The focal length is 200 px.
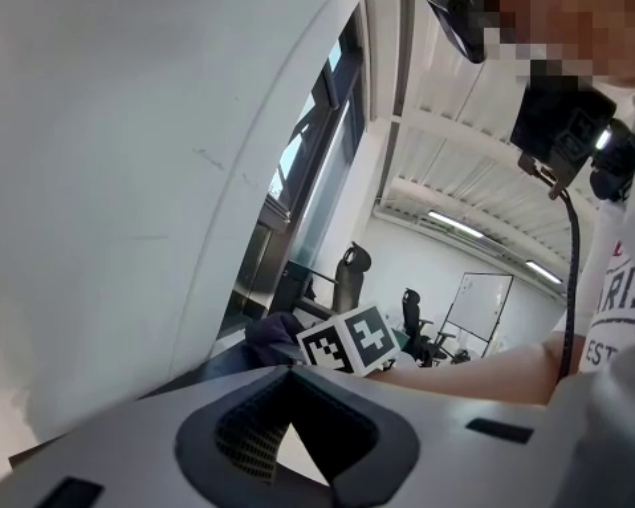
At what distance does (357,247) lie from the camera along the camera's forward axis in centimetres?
130.8

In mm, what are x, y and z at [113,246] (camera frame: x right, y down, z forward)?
(-166, -10, 116)

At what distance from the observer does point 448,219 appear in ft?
11.762

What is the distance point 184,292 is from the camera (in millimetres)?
212

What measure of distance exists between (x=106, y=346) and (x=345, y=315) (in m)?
0.247

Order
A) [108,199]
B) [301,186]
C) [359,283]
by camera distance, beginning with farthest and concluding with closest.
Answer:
[359,283], [301,186], [108,199]

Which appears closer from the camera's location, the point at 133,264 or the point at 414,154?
the point at 133,264

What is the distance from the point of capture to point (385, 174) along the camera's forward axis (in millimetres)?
3409

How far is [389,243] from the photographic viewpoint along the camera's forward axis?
461.0 centimetres

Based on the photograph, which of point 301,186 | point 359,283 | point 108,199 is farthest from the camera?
point 359,283

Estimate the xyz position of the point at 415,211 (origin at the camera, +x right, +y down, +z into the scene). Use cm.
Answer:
(227.1, -99.0, 448.4)

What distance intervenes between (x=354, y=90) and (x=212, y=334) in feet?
7.107

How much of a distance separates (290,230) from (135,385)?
1.035 m

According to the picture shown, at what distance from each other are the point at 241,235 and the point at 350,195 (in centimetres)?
185.2

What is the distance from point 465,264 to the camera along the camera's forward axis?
431.1 cm

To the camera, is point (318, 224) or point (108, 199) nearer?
point (108, 199)

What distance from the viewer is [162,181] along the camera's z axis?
14.5 cm

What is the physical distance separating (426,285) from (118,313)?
16.698 ft

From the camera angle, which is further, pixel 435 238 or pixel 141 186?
pixel 435 238

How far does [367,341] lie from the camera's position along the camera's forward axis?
0.196 meters

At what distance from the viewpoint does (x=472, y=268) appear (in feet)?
14.021

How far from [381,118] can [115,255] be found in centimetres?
254.5

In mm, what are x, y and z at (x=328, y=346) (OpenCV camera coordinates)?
(13, 97, 197)
